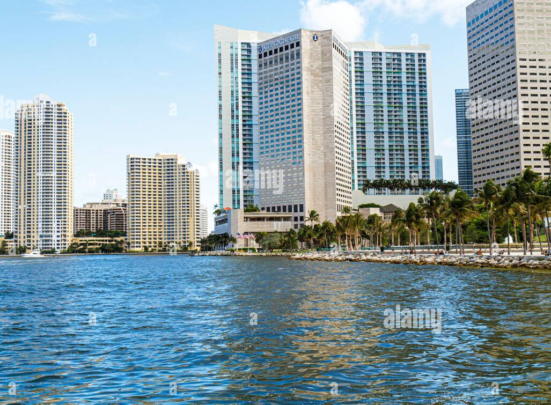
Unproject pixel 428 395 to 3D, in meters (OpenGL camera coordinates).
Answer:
(4.05, -5.10, -13.96)

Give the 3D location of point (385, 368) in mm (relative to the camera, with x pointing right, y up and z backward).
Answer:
(3592, -5453, -17213)

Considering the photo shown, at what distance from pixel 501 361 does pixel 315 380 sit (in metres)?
6.77

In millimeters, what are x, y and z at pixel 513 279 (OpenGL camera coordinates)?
(25105, -8142, -56224)

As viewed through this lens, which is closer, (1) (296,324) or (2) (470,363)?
(2) (470,363)

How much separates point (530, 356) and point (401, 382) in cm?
604

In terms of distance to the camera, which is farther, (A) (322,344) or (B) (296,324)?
(B) (296,324)

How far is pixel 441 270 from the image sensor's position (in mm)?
79477

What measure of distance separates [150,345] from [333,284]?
36.7 metres

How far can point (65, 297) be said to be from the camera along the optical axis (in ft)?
157

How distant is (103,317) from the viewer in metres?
32.6

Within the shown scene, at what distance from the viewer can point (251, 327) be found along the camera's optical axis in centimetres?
2703

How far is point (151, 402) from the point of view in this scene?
1347 cm

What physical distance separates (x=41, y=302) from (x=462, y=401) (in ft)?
126

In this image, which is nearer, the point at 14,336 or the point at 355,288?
the point at 14,336

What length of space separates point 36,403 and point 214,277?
216ft

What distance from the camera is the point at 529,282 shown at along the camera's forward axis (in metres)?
51.2

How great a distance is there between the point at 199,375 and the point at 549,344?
13.7 meters

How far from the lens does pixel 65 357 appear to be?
19.8 m

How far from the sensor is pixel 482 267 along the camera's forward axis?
3194 inches

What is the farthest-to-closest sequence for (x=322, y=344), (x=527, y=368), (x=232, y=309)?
(x=232, y=309) > (x=322, y=344) > (x=527, y=368)

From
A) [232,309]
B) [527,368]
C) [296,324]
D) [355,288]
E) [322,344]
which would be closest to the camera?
[527,368]

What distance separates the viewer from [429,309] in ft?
110
